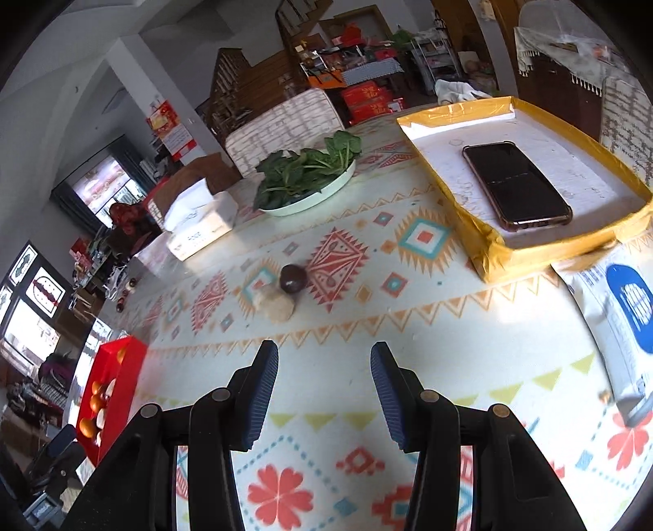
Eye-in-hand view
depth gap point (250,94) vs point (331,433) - 286.3 centimeters
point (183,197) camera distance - 40.0 centimeters
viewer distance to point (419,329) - 16.2 centimeters
